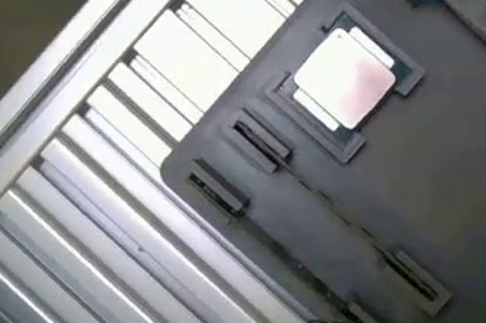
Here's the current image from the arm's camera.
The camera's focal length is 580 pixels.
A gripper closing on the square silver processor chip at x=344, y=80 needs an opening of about 5 cm.
